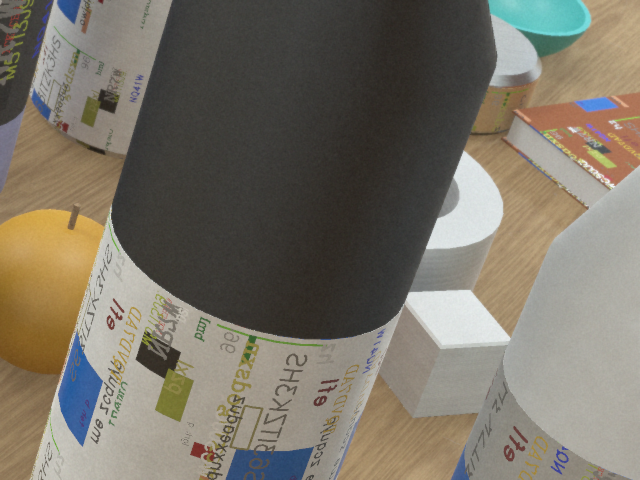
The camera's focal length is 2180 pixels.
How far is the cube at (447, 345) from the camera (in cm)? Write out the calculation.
Actual span ≈ 5.7 cm
Edge pixels: (420, 417), (469, 290)
Span in the image = sqrt((469 - 420)^2 + (417 - 290)^2) = 136 px
Distance = focal length * actual span / span in the image = 2180 * 5.7 / 136 = 91.4 cm
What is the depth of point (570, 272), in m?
0.586
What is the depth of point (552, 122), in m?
1.077
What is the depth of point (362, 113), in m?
0.550
